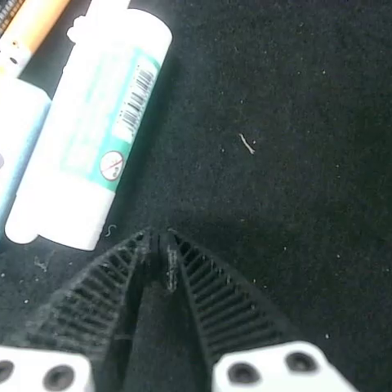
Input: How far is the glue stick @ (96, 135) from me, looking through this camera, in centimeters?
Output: Around 12.4 centimeters.
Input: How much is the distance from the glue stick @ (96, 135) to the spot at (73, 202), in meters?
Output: Estimated: 0.024 meters.
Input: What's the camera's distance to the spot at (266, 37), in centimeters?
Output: Somewhere near 15.3 centimeters.
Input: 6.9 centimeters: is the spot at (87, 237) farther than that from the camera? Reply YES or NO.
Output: YES
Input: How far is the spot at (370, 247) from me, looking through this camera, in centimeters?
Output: About 15.3 centimeters.
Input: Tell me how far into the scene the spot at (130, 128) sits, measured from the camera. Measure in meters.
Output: About 0.132 meters.
